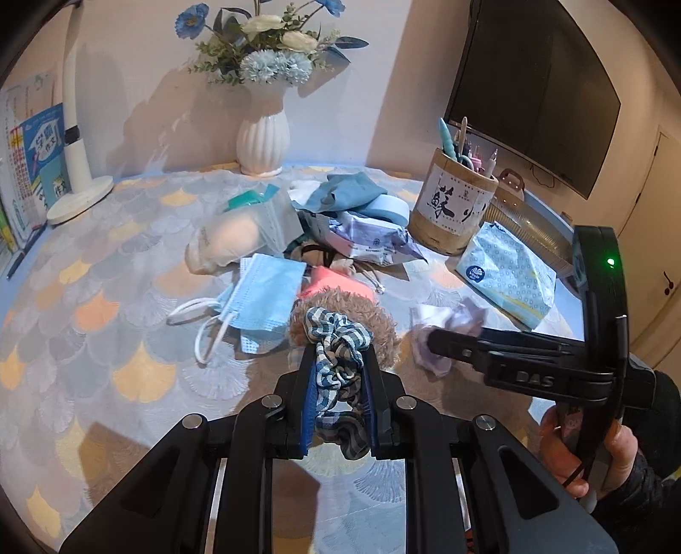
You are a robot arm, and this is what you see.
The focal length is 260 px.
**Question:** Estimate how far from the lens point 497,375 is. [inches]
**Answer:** About 4.7 inches from the camera.

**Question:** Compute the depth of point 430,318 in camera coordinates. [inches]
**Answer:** The camera is 9.2 inches from point 430,318.

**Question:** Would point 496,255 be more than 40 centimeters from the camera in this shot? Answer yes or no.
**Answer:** no

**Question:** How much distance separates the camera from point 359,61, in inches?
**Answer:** Roughly 14.3 inches.

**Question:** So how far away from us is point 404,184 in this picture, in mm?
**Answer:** Depth: 491 millimeters.

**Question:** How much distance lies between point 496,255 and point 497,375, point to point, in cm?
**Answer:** Around 20.9 centimeters.

